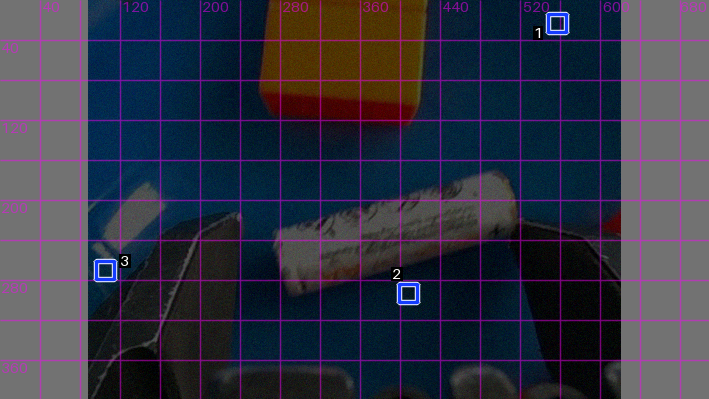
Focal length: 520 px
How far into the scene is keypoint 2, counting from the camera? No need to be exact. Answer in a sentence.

Its depth is about 11 cm.

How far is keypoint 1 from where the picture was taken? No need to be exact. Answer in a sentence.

It's about 12 cm away.

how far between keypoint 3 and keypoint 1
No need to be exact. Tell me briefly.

approx 12 cm

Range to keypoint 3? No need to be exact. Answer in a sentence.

It's 11 cm away.

